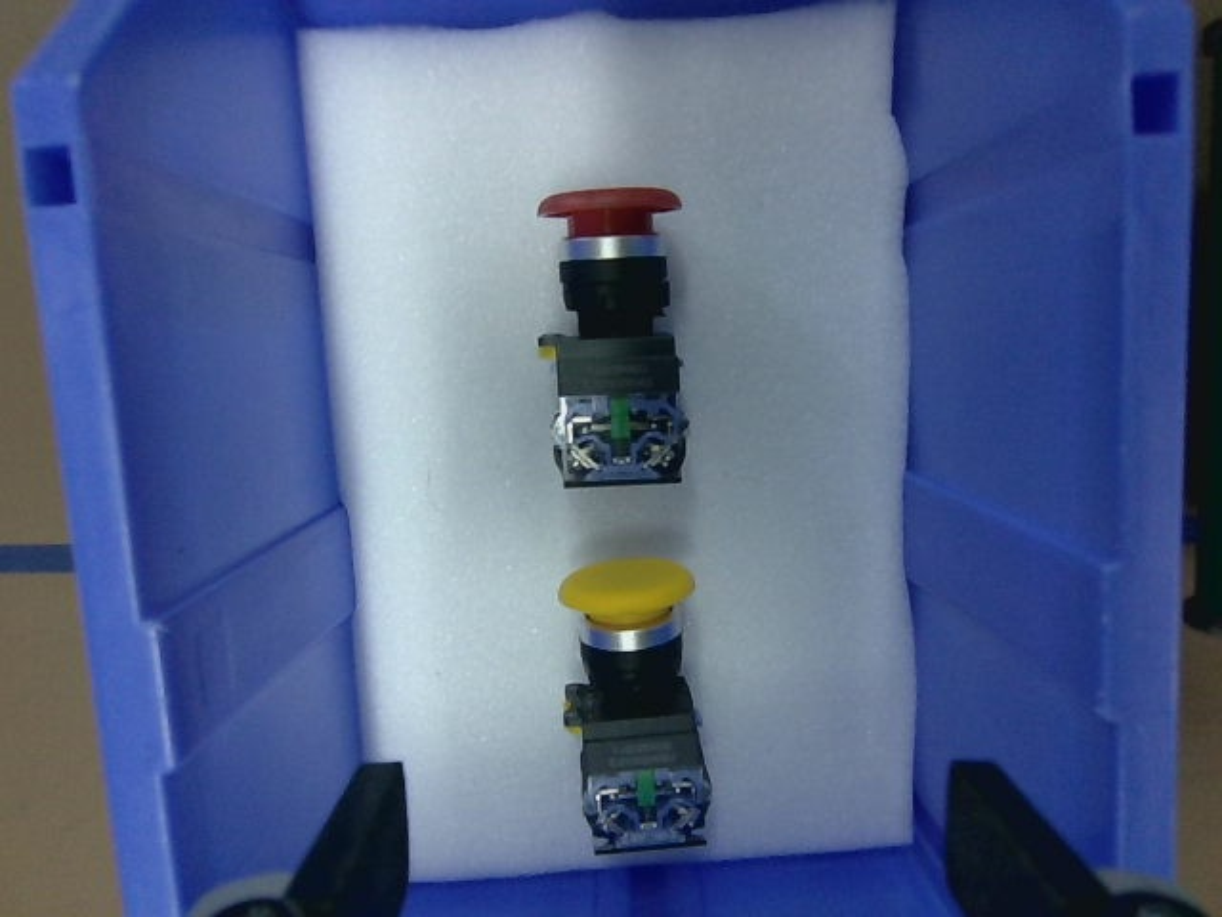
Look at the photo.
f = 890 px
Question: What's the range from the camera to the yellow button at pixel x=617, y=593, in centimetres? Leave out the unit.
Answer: 24.7

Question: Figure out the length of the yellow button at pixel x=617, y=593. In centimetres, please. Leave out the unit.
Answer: 3.9

